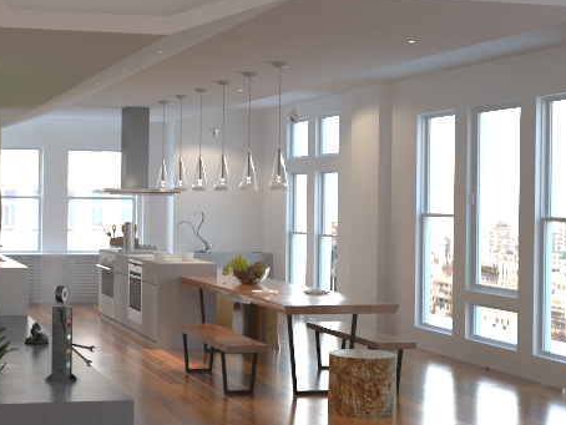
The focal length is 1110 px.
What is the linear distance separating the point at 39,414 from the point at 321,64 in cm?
407

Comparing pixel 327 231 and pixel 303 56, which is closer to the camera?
pixel 303 56

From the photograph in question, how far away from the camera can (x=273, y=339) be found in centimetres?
1080

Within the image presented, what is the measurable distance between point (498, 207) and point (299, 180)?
4845mm

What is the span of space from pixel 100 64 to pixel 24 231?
887 cm

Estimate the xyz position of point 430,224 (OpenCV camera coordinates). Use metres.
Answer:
(1.45, 0.12, 11.23)

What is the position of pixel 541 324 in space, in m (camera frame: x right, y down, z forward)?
(2.10, 0.92, 9.44)

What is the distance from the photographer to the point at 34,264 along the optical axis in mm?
14889

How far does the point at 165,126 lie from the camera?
1554 centimetres

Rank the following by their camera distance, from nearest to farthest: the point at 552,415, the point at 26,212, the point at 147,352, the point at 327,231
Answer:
the point at 552,415 < the point at 147,352 < the point at 327,231 < the point at 26,212

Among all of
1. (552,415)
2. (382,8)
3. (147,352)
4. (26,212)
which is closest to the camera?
(382,8)

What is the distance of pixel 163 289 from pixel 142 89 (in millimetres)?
1965

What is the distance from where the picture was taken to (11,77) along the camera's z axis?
734 cm

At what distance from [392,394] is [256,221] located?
8.05 meters

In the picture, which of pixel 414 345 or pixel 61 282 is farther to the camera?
pixel 61 282

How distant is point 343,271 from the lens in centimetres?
1301

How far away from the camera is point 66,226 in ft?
50.0

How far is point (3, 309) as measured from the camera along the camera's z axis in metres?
9.88

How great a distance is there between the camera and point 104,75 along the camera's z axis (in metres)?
7.69

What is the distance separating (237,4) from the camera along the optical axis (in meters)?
5.55

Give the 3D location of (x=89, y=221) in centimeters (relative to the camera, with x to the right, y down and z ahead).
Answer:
(-272, 12, 1536)

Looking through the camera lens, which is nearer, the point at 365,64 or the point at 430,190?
the point at 365,64

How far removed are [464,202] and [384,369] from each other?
10.7 ft
